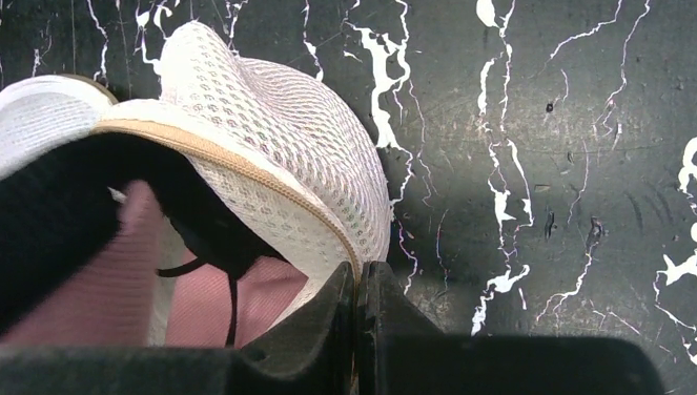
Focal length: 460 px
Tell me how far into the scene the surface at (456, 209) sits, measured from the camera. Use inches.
9.1 in.
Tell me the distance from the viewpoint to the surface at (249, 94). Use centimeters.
14.9 cm.
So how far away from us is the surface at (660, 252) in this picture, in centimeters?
20.3 cm.
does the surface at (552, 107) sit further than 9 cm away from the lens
Yes.
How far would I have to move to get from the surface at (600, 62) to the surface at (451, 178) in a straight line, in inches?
3.5 in.
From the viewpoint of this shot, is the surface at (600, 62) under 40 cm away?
Yes.
